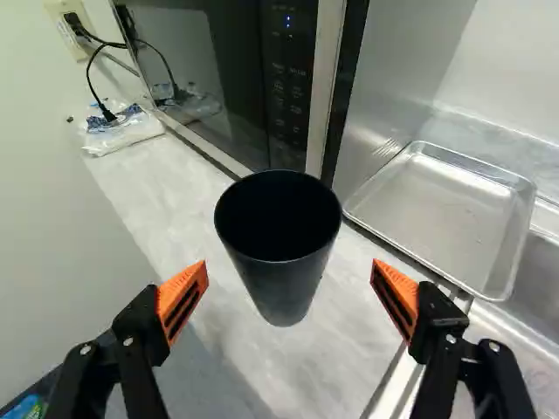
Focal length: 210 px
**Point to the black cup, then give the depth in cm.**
284,283, 14.2 cm

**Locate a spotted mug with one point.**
not found

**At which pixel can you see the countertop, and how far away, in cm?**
341,358, 22.7 cm

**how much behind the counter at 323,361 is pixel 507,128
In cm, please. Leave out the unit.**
16.9

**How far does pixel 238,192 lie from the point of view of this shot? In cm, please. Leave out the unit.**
17.1

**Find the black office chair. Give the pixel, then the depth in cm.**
not in the image

